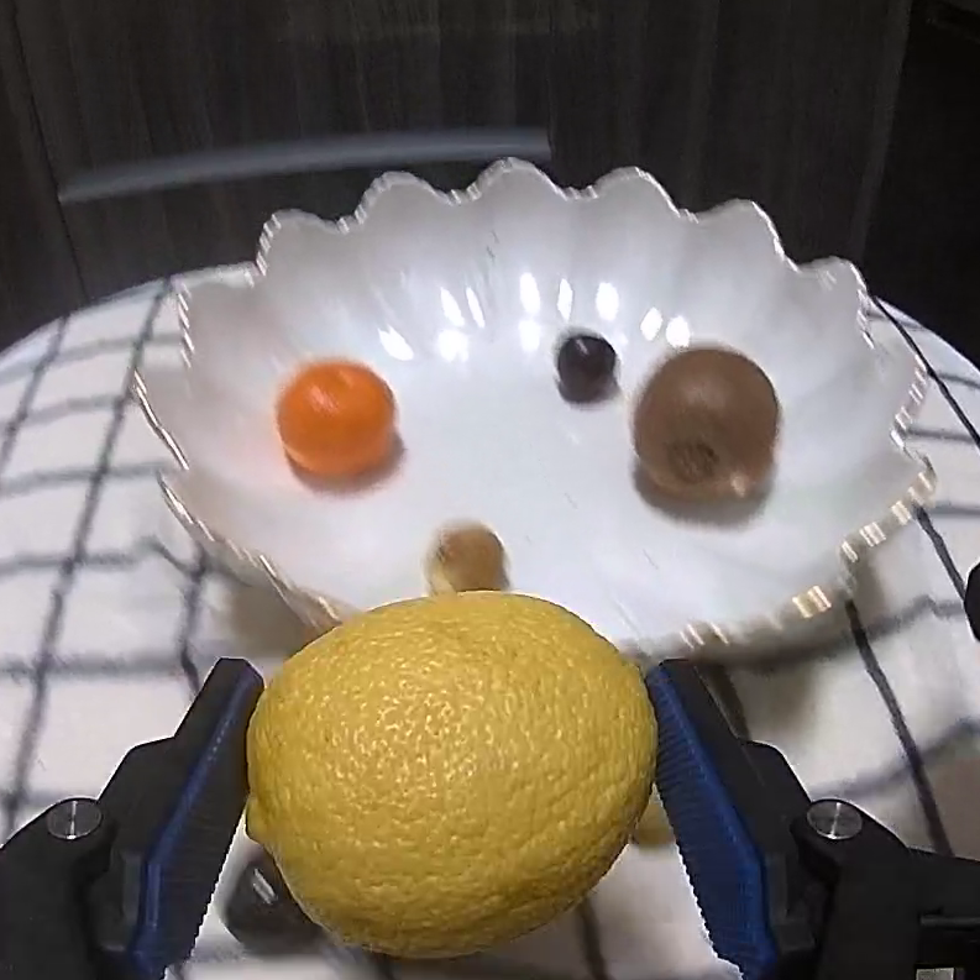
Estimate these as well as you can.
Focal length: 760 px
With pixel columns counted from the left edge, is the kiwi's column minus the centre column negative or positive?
positive
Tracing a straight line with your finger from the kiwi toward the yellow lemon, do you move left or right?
left
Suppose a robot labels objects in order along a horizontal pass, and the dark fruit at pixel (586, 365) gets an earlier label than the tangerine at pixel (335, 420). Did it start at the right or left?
right
